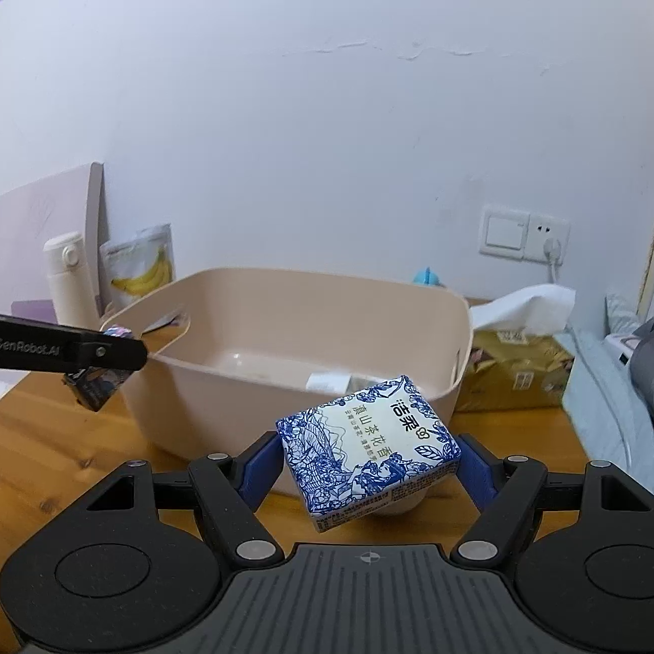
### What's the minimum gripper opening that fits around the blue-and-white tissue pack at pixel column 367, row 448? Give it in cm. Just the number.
5.7

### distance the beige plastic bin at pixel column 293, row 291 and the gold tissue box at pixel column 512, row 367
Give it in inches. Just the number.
9.7

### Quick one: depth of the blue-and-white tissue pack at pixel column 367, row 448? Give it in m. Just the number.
0.128

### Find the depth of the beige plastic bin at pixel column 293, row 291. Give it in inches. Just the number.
15.9

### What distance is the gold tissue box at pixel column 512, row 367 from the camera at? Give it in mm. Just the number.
356

